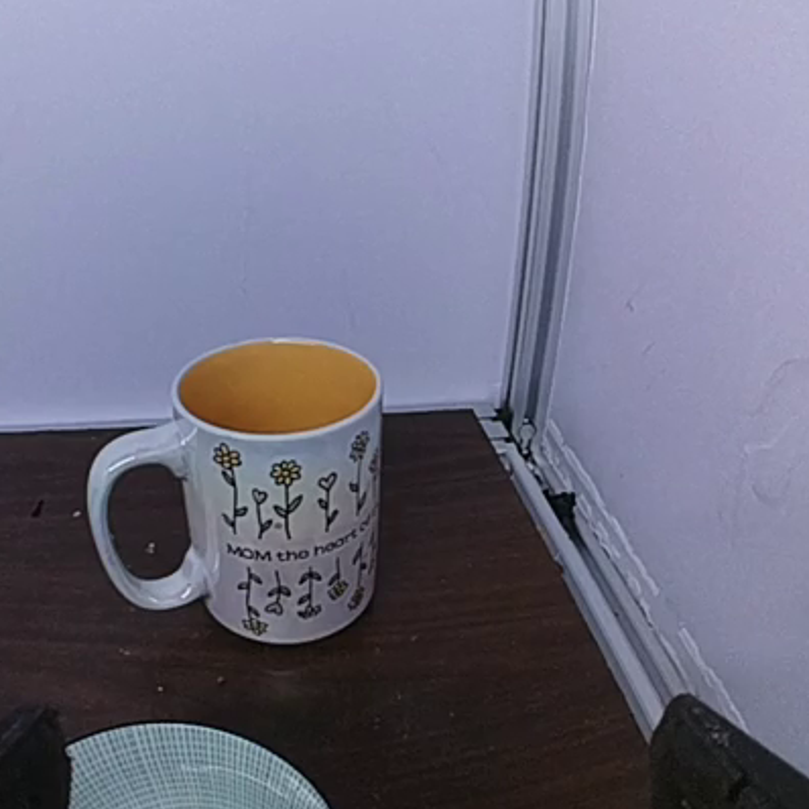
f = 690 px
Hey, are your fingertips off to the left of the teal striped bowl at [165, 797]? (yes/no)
No.
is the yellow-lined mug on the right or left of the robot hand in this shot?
Left.
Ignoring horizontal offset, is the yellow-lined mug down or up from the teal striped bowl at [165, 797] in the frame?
Up.
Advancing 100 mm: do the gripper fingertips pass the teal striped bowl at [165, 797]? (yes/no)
Yes.
